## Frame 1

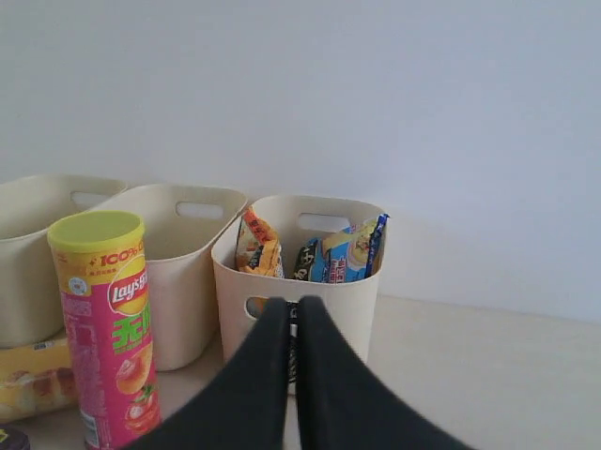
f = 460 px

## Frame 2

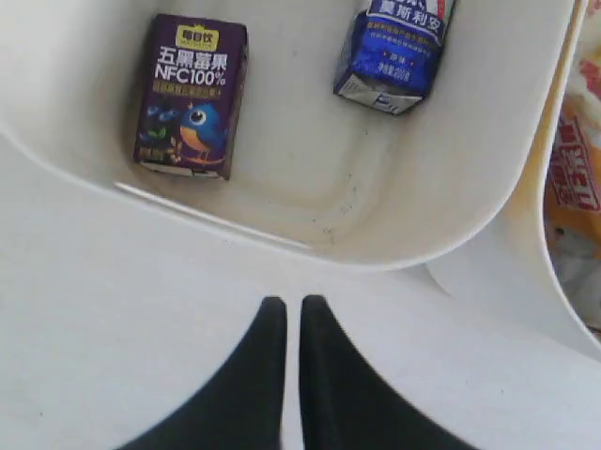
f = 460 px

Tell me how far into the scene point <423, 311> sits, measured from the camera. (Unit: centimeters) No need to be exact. around 28 centimetres
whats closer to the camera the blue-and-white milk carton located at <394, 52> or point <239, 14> the blue-and-white milk carton located at <394, 52>
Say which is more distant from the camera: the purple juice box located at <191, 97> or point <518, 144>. the purple juice box located at <191, 97>
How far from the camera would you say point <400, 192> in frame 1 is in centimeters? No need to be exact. around 62 centimetres
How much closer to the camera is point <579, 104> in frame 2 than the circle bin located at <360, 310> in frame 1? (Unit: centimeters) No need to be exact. 27 centimetres
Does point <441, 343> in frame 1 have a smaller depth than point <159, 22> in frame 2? no
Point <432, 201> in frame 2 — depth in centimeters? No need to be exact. around 19 centimetres
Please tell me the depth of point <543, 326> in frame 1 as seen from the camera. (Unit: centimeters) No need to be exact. around 62 centimetres
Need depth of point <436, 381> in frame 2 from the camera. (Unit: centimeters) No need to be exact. around 27 centimetres
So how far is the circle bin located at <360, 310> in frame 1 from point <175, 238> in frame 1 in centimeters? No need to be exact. around 37 centimetres
